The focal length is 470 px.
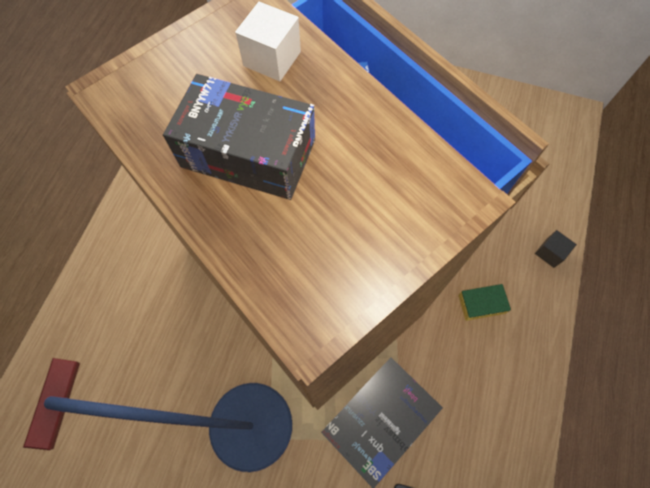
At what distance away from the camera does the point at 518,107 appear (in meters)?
1.171

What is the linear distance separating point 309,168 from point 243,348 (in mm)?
550

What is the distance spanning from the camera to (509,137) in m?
0.574

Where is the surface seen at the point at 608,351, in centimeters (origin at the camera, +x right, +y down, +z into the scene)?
(97.2, 36.9, 160.1)

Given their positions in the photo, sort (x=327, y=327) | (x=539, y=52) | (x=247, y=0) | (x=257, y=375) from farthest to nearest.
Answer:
(x=539, y=52)
(x=257, y=375)
(x=247, y=0)
(x=327, y=327)

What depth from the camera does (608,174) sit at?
6.101 ft

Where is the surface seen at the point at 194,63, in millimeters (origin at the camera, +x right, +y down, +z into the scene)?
(-158, -219, 567)

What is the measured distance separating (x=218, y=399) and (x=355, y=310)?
0.572m

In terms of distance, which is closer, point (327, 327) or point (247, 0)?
point (327, 327)

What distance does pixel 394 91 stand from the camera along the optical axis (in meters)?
0.692

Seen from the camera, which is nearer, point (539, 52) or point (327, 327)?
point (327, 327)

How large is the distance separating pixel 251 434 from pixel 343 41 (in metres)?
0.703

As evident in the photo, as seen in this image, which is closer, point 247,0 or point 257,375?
point 247,0

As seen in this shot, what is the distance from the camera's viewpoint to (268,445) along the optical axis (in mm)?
866

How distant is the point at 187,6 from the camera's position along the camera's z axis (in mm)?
2203

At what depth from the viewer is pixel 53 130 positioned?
1945 mm

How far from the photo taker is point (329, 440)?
34.07 inches

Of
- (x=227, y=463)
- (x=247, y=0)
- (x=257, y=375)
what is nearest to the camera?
(x=247, y=0)

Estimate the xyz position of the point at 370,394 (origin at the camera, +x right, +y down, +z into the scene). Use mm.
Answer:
(86, 289, 895)

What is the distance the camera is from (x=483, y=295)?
0.957 meters

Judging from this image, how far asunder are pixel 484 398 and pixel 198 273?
25.17 inches

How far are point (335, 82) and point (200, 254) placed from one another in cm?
25.9

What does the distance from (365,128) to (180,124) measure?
201mm
